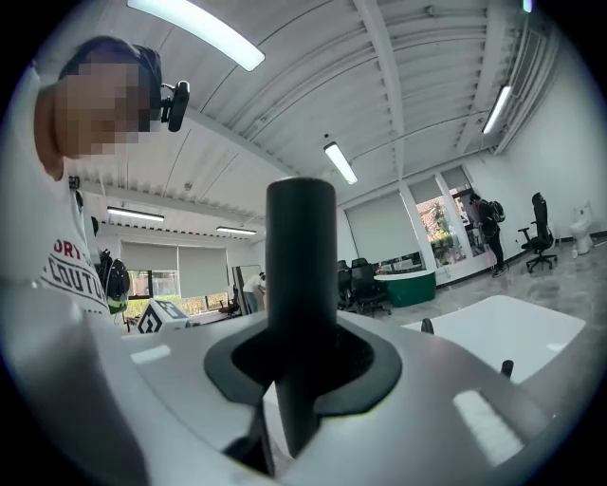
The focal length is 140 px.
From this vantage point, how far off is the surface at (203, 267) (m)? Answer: 4.016 m
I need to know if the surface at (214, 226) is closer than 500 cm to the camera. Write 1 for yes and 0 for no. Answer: 1
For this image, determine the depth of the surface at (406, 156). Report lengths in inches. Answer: 92.5 in
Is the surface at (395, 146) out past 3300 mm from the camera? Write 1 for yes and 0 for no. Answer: 0
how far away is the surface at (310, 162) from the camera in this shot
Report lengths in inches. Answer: 89.4 in
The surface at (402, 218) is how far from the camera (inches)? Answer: 120.3 in
